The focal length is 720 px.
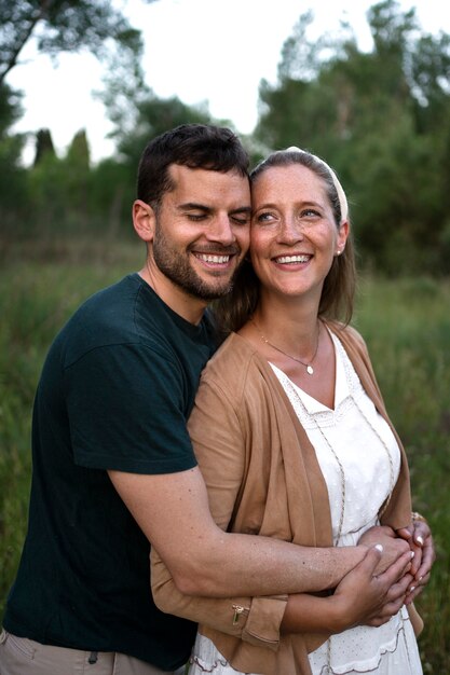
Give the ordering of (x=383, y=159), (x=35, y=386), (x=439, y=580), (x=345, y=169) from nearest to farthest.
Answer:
(x=439, y=580) < (x=35, y=386) < (x=383, y=159) < (x=345, y=169)

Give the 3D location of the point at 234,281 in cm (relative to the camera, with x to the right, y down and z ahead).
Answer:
(4, -20, 263)

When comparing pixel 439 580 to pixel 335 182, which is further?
pixel 439 580

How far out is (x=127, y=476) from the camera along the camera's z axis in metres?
1.89

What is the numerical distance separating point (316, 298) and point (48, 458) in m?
1.10

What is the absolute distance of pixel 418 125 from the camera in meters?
31.1

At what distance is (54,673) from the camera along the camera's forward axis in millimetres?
2188

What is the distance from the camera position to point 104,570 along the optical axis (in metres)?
2.17

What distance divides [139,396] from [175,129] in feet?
3.17

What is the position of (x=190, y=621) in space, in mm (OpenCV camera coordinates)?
(-112, 925, 2357)

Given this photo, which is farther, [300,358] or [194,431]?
[300,358]

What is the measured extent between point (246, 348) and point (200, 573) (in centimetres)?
74

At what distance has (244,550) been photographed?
196 centimetres

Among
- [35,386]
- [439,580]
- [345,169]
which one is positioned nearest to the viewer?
[439,580]

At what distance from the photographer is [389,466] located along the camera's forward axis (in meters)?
2.47

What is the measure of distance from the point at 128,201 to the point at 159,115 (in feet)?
13.0

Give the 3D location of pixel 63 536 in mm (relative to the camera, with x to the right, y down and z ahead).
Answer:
(-492, 605, 2203)

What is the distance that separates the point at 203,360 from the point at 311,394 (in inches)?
15.7

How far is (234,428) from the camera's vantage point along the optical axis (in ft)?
6.91

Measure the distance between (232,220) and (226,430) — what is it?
0.73 meters

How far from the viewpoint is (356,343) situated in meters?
2.82

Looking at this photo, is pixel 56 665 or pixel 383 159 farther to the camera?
pixel 383 159

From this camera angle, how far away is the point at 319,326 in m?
2.82
